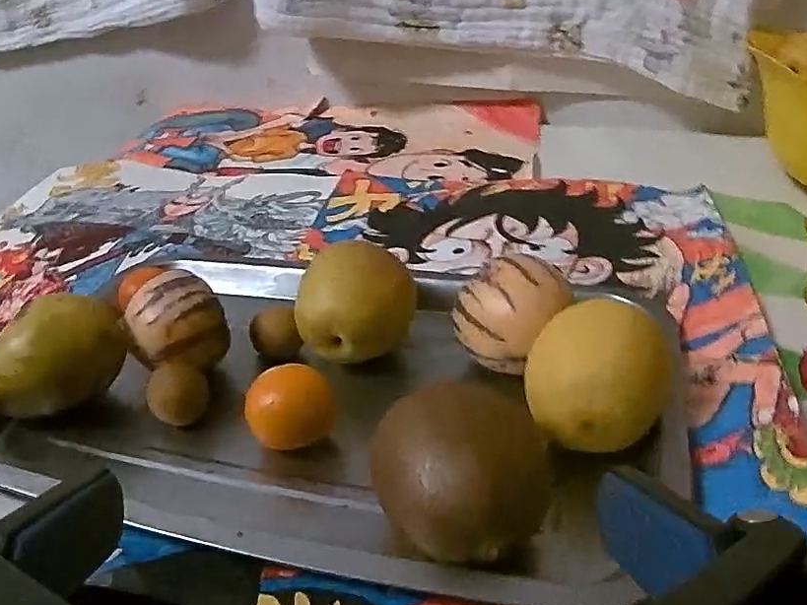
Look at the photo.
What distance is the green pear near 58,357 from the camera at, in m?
0.296 meters

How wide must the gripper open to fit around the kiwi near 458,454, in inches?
2.2 inches

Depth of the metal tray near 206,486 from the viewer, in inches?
11.0 inches

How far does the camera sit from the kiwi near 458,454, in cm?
21.6 centimeters

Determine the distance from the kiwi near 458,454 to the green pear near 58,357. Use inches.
7.0 inches

